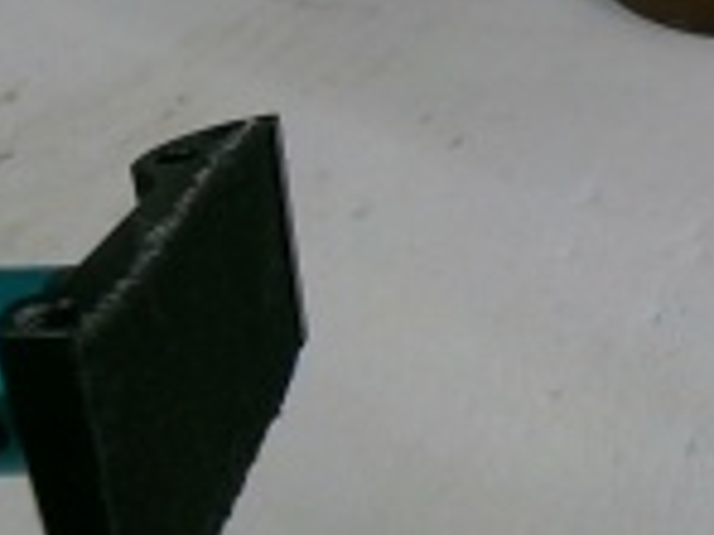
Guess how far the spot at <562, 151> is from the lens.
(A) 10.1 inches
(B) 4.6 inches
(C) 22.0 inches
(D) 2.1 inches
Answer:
(A) 10.1 inches
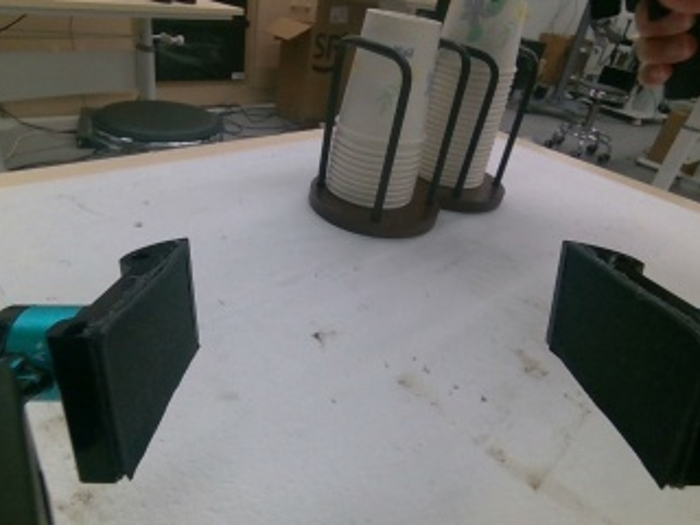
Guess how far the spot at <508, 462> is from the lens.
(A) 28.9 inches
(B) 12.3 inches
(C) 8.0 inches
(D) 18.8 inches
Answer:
(C) 8.0 inches
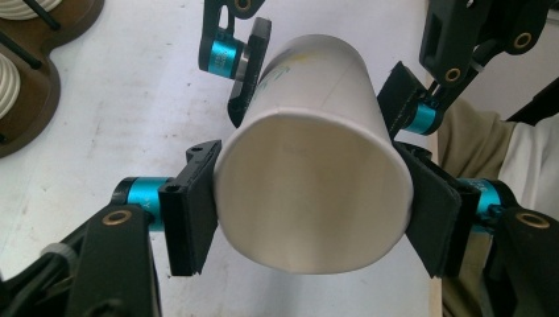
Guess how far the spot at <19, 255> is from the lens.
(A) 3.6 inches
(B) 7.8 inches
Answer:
(B) 7.8 inches
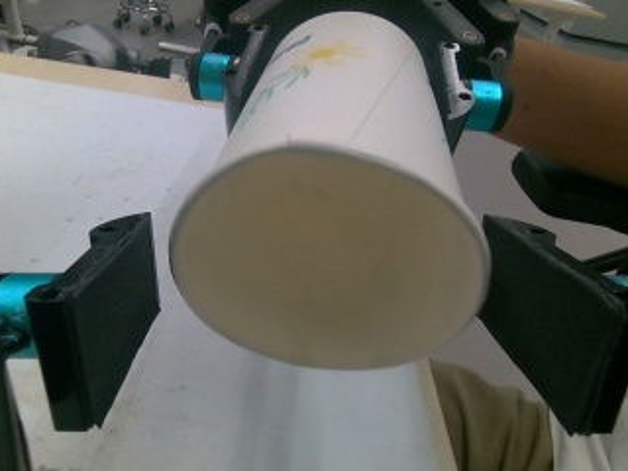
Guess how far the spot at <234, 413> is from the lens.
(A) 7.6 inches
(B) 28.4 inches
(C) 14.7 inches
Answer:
(A) 7.6 inches
